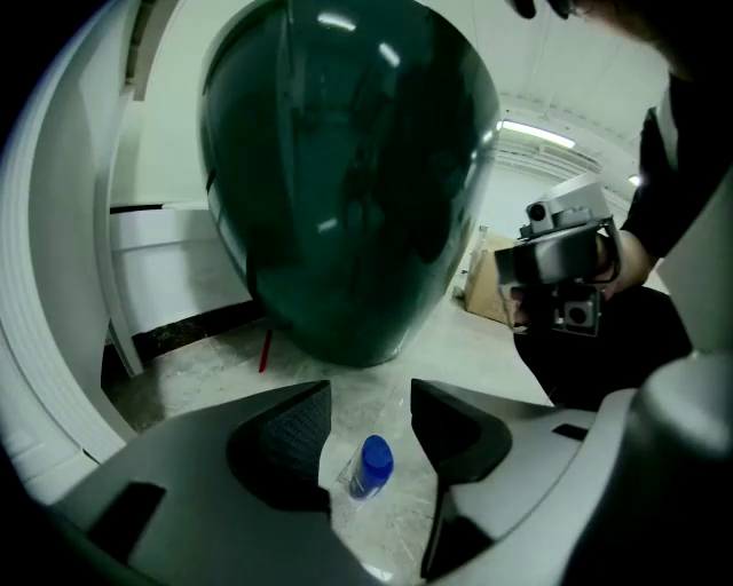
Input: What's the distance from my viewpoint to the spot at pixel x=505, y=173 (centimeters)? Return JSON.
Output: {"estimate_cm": 255.5}
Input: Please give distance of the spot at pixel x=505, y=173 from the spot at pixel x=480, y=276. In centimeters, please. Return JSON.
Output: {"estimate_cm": 346.8}
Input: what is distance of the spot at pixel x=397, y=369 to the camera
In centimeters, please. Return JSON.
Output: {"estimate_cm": 54.3}
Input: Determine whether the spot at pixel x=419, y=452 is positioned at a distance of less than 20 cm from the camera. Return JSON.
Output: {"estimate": false}
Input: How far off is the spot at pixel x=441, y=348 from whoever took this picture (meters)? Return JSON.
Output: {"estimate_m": 0.687}
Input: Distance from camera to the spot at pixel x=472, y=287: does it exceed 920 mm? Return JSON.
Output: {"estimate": true}
